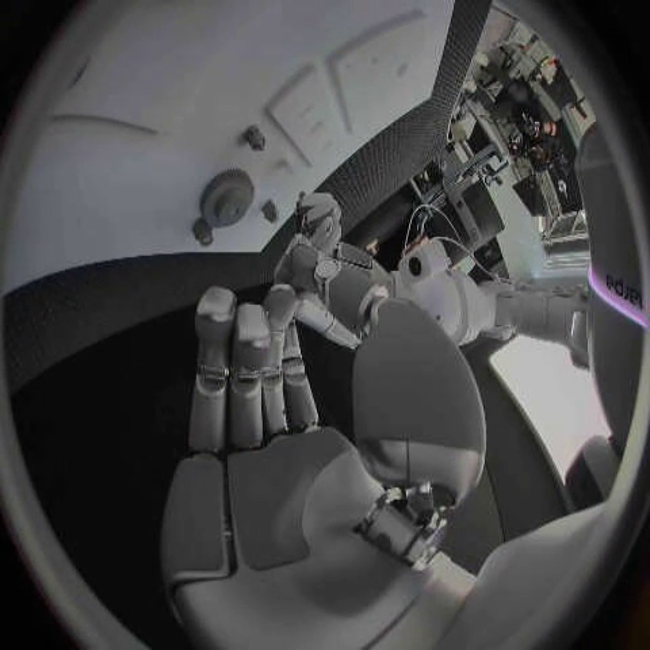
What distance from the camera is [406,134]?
0.848 feet

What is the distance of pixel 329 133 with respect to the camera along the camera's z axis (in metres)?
0.171

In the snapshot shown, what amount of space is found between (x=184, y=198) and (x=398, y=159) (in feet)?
1.433

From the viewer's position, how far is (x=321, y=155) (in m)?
0.201

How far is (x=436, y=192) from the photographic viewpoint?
35.47 inches

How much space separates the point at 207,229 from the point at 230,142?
80mm

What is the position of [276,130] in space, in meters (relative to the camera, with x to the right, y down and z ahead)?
(-0.041, -0.147, 0.133)

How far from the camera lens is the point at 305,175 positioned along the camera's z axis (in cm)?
22.4

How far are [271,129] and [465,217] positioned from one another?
1.237 m

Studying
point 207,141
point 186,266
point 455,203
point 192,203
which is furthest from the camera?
point 455,203

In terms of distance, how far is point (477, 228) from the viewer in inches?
31.80

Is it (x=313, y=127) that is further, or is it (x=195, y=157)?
(x=313, y=127)

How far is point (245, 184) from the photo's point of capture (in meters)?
0.154

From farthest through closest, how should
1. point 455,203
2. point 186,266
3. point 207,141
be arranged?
point 455,203
point 186,266
point 207,141

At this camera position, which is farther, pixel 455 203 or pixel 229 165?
pixel 455 203

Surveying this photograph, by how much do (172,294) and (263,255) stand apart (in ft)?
0.643

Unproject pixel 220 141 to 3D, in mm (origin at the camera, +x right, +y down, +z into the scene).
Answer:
(-82, -120, 108)

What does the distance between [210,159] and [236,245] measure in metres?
0.152

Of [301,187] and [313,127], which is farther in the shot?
[301,187]

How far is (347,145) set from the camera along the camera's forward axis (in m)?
0.211

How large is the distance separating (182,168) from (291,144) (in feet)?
0.373

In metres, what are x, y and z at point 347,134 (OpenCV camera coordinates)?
(0.036, -0.199, 0.189)

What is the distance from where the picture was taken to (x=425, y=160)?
1.383 feet
